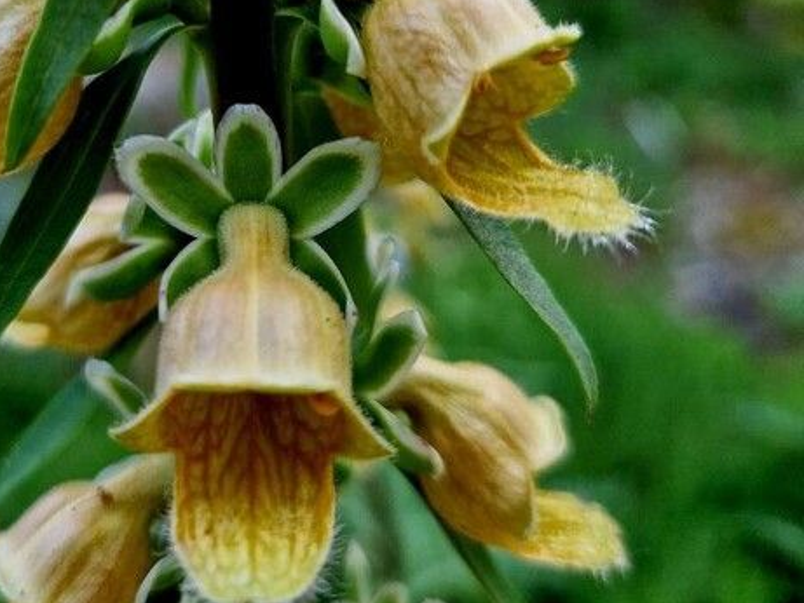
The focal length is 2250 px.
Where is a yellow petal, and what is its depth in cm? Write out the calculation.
Location: (253, 492)
Endpoints: (252, 602), (255, 394)
Span in the image = sqrt((255 - 252)^2 + (602 - 394)^2) = 208 px
Actual span ≈ 1.5 cm
Depth = focal length * actual span / span in the image = 2250 * 1.5 / 208 = 16.2 cm
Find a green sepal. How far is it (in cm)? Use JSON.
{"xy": [173, 183], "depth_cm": 17.2}
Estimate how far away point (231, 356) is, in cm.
15.7
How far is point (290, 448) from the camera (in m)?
0.163
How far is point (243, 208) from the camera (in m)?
0.172
